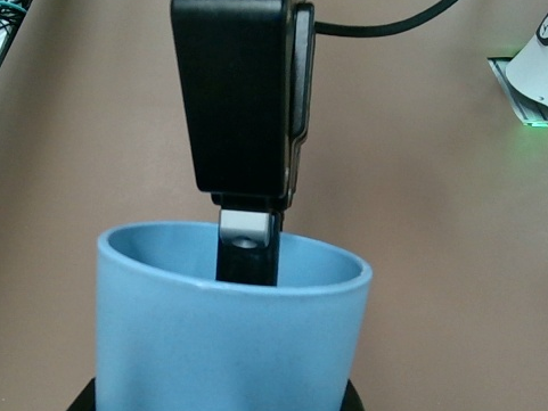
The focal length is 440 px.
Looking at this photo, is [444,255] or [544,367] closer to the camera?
[544,367]

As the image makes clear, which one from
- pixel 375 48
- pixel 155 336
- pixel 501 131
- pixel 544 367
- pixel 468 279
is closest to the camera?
pixel 155 336

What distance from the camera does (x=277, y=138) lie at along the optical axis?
156 millimetres

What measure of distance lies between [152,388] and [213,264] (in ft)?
0.255

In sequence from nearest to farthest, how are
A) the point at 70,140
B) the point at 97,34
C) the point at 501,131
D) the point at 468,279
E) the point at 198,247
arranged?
the point at 198,247, the point at 468,279, the point at 70,140, the point at 501,131, the point at 97,34

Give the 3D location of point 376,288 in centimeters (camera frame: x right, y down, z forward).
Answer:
(13.2, 10.8, 57.3)

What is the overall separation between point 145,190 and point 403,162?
404 millimetres

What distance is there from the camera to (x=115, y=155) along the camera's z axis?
665mm

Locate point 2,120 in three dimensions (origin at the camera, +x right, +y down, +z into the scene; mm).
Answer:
(-434, -137, 686)

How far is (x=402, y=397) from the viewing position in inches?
19.34

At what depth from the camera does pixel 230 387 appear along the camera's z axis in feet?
0.324

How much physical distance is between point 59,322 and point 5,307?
0.071 m

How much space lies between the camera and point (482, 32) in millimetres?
977

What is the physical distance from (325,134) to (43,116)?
459 mm

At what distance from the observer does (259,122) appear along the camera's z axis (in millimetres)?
154

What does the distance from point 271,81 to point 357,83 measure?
28.48 inches

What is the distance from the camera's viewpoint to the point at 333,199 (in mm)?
656

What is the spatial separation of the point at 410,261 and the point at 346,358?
51.7 cm

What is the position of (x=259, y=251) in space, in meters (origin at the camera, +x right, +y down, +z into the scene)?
(-0.006, 0.017, 0.164)

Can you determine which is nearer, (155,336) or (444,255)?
(155,336)

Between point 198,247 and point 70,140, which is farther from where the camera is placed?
point 70,140

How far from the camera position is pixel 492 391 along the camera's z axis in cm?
50.6

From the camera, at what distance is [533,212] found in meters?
0.680
